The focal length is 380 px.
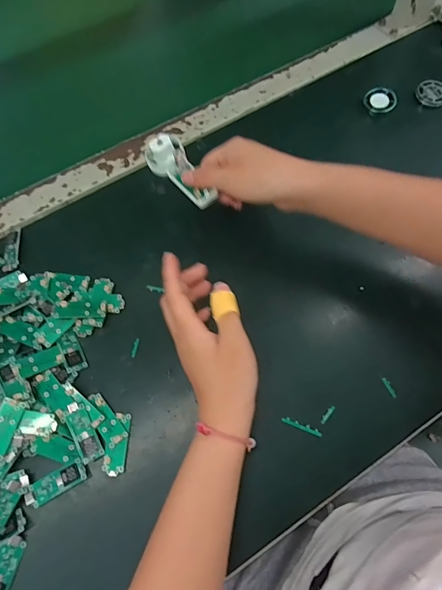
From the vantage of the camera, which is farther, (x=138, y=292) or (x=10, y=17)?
(x=10, y=17)

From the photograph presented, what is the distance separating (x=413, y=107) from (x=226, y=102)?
0.805 ft

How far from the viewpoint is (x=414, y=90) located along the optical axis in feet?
1.614

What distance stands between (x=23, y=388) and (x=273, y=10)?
27.85 inches

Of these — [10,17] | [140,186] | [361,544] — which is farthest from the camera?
[10,17]

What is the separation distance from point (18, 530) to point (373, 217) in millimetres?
397

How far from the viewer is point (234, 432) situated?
28.7cm

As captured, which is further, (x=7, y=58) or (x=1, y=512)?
(x=7, y=58)

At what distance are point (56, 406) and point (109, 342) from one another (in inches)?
2.94

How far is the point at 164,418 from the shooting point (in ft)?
1.143

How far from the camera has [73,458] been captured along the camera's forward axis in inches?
13.02

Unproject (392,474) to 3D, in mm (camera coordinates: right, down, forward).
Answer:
(208, 218, 458)

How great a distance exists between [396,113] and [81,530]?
58.5 centimetres

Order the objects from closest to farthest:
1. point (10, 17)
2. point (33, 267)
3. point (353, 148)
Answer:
point (33, 267)
point (353, 148)
point (10, 17)

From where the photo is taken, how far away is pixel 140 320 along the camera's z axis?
38.2 centimetres

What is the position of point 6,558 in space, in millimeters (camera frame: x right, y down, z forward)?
(-173, 212, 304)

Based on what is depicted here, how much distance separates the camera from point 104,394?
35.4 cm

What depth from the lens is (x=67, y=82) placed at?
2.440ft

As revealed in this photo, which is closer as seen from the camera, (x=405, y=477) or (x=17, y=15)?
(x=405, y=477)

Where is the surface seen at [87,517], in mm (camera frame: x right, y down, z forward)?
(-115, 190, 323)

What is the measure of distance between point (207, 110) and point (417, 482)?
520mm

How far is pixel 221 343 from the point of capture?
0.960 ft

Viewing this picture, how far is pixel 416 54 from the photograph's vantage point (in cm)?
53.2
